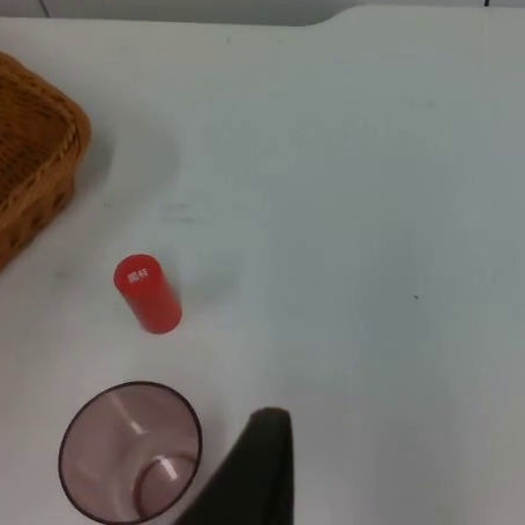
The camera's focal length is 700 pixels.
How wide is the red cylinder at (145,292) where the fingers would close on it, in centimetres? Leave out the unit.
2.7
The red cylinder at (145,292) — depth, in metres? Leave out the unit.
0.430
